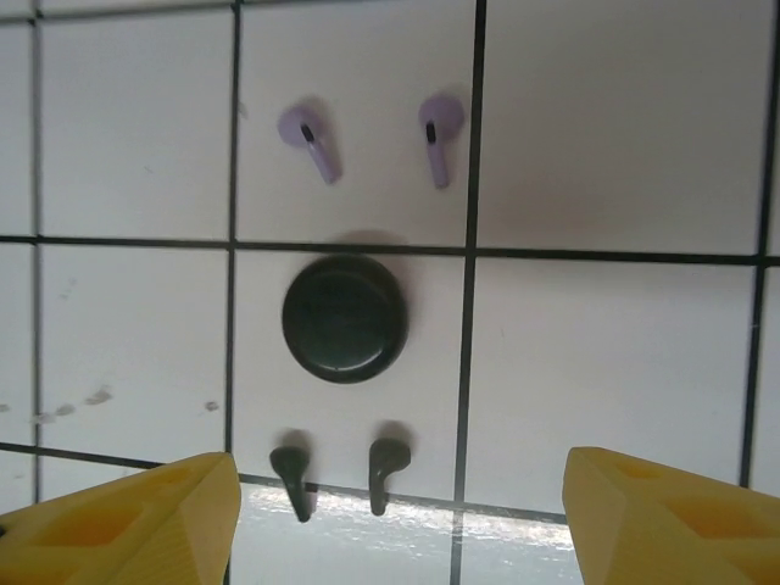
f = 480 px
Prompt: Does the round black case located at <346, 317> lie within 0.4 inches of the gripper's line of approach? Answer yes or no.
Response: No.

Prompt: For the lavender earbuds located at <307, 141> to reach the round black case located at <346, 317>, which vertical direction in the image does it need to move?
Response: Down.

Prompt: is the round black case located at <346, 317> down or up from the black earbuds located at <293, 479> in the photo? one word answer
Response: Up.

